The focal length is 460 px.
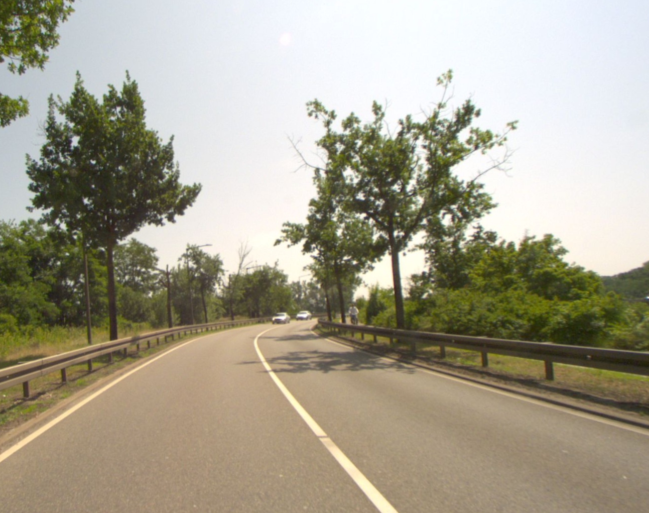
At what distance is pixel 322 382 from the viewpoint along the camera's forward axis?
34.1 ft

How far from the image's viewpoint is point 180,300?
52418 millimetres

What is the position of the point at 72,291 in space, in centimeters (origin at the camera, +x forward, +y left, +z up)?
(3964, 2420, -301)

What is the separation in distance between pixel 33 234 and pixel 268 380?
39.1 m

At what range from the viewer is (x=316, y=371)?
40.3ft

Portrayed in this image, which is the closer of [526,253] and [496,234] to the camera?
[526,253]

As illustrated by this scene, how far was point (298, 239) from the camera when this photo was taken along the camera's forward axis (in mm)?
30045

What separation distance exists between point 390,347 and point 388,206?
489 centimetres

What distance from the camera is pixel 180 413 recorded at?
7.06m

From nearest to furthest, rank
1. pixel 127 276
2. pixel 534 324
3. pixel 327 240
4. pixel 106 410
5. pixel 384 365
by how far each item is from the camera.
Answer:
pixel 106 410 → pixel 384 365 → pixel 534 324 → pixel 327 240 → pixel 127 276

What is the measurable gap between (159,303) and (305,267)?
19.3m

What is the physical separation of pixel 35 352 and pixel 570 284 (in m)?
22.3

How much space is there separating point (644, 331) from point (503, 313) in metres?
5.63

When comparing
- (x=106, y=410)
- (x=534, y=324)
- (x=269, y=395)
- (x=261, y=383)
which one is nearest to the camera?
(x=106, y=410)

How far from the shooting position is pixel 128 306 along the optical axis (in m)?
51.4

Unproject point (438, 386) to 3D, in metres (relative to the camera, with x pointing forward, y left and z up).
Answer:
(10.29, -2.25, -2.73)

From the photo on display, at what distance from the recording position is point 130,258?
64.5m

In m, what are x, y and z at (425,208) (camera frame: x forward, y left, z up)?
(17.67, -3.16, 1.56)

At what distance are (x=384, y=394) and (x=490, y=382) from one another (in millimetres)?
2071

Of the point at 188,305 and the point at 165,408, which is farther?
the point at 188,305

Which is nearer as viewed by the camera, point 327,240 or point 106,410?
point 106,410

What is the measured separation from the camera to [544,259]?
74.8 ft

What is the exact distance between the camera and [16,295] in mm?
27394
